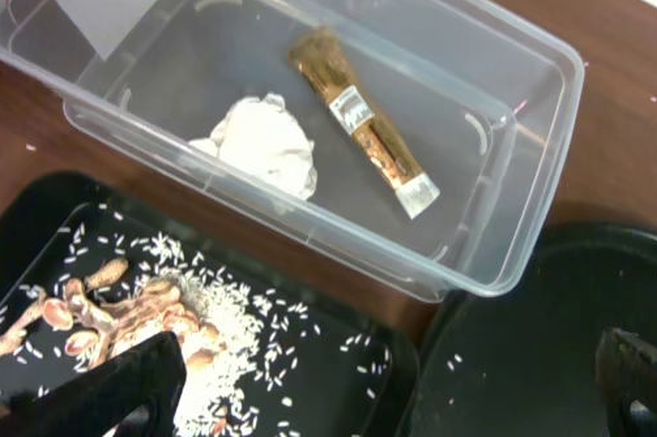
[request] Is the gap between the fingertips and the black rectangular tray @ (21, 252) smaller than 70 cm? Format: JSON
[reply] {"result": true}
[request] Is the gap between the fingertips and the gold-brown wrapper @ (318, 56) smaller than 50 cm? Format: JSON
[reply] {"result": true}
